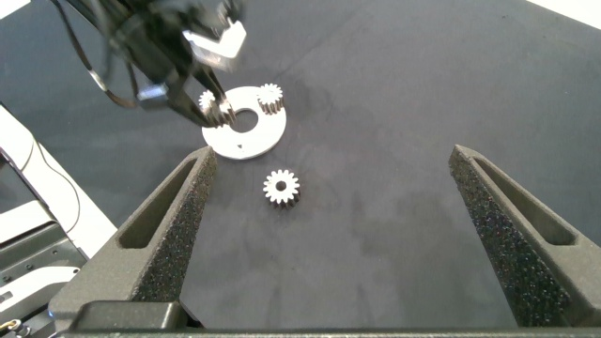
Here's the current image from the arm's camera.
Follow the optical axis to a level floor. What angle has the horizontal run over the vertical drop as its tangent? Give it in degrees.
25 degrees
